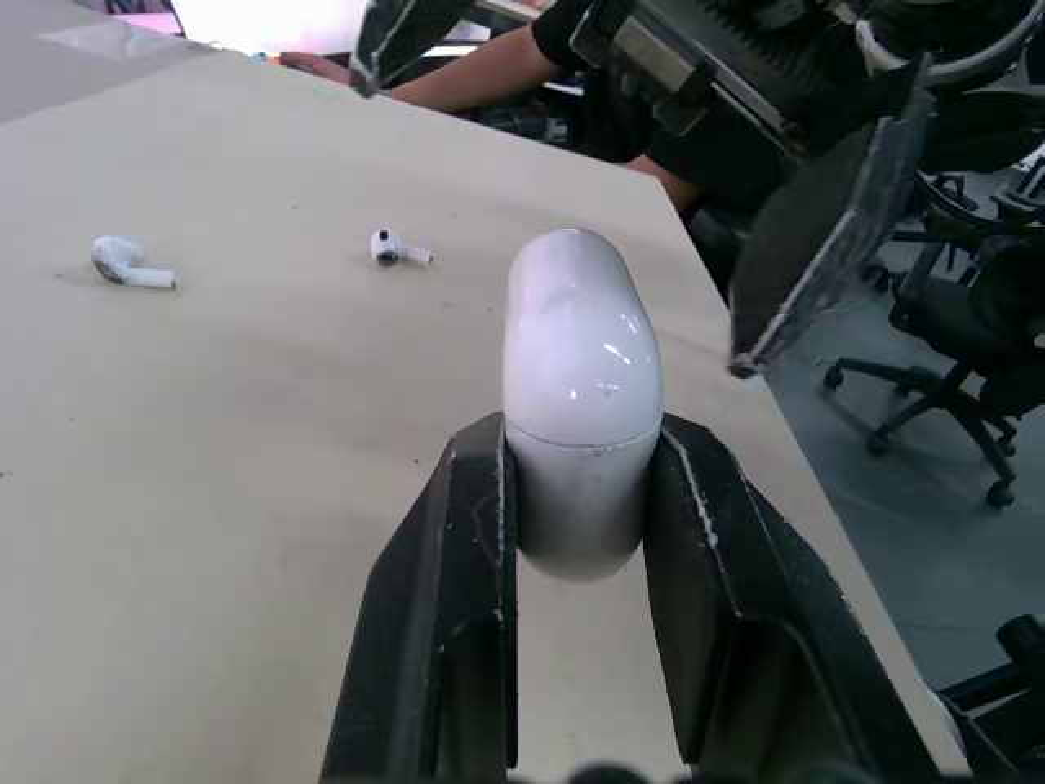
<question>Tell me the width of the case in the real world. (Unit: inches) Format: JSON</question>
<answer>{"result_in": 0.8}</answer>
<question>What's the biggest dimension of the case in inches? Format: JSON</question>
<answer>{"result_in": 2.0}</answer>
<question>How far away does the case sit from the point where this was shot in inches? Format: JSON</question>
<answer>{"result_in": 2.9}</answer>
